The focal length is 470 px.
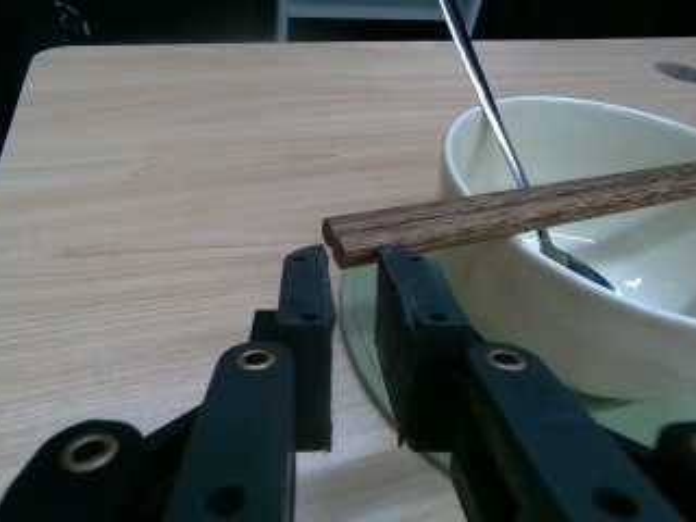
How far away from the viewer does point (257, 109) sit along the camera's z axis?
303 mm

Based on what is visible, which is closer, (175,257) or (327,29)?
(175,257)

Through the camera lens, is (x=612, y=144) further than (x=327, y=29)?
No

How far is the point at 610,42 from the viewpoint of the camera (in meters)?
0.51

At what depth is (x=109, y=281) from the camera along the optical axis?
0.18 metres

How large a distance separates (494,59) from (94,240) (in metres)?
0.37

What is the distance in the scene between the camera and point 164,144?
25.9cm

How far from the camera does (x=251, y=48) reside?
37.5 cm

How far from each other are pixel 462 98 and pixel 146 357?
0.965 feet

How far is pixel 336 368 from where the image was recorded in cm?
17.1

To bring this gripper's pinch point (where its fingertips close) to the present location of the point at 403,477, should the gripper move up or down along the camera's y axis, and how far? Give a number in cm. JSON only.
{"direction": "down", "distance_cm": 5.9}

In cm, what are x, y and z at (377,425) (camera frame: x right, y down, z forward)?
(0.9, 5.5, 15.8)

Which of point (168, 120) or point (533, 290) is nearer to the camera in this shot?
point (533, 290)

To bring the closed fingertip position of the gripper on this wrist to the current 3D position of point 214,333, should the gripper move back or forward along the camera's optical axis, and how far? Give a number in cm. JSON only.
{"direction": "forward", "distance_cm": 6.0}

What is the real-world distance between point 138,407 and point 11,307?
0.07 m

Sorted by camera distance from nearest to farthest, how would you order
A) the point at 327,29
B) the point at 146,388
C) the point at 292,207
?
1. the point at 146,388
2. the point at 292,207
3. the point at 327,29

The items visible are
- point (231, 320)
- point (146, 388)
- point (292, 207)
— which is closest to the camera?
point (146, 388)

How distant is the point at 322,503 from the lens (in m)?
0.14

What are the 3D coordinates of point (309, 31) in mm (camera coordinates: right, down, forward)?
(-153, -904, 1849)

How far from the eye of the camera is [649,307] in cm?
11.6

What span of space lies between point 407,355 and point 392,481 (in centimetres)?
8.5

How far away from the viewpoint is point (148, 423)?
0.14m

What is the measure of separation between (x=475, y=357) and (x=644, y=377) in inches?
3.55

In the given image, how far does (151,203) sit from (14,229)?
60 millimetres

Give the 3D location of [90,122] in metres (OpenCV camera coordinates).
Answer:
(-0.152, -0.082, 0.265)

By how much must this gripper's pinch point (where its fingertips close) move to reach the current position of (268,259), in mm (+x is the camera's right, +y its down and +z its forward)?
(-34, -8, 92)

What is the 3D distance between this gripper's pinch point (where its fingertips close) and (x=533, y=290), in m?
0.05
